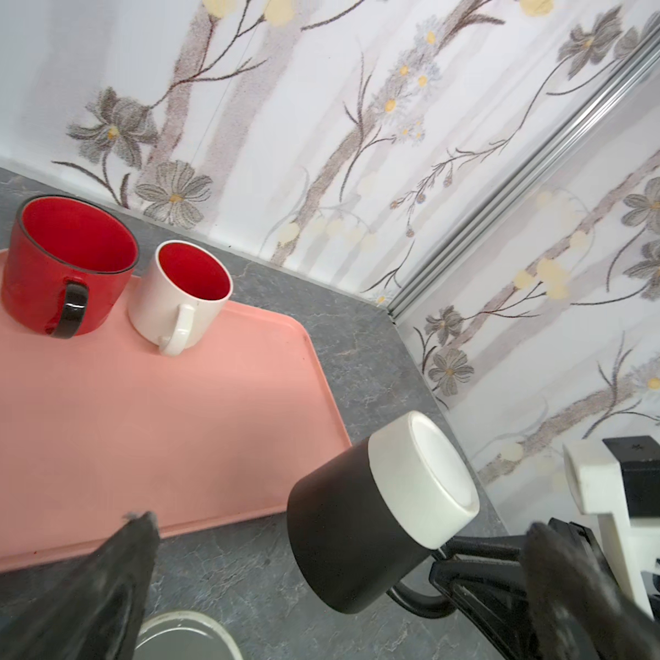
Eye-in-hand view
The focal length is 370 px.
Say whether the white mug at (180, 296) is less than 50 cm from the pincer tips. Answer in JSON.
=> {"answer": true}
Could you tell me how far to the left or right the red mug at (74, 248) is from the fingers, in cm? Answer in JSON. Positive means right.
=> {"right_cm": -24.6}
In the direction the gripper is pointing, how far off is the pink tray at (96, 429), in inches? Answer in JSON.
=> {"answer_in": 7.0}
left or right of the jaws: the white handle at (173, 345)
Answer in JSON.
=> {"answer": "left"}
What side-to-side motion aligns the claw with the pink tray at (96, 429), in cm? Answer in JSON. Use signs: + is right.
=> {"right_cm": -19.8}
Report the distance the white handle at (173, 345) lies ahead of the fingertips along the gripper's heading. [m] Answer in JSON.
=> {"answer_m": 0.250}
